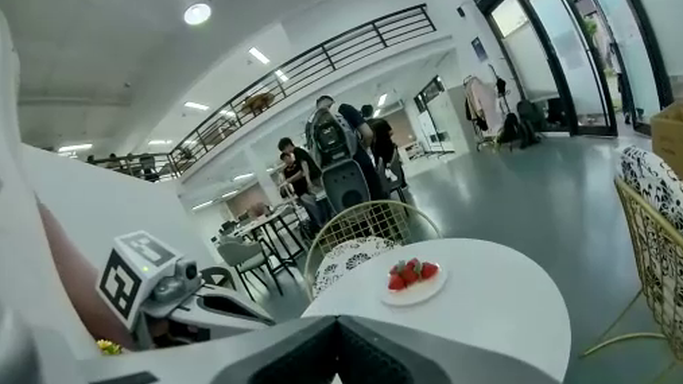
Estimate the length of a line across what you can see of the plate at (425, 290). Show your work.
True size ≈ 12.8 cm
Opposite edges: (384, 303), (447, 277)
Size in pixels = sqrt((447 - 384)^2 + (303 - 277)^2) = 68 px
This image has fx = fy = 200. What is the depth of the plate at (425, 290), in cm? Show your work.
Depth = focal length * true size / size in pixels = 200 * 12.8 / 68 = 37.6 cm
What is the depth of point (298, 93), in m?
3.931
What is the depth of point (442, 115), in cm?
427.0
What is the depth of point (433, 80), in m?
4.226
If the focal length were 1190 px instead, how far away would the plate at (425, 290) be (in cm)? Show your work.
Depth = focal length * true size / size in pixels = 1190 * 12.8 / 68 = 224.0 cm
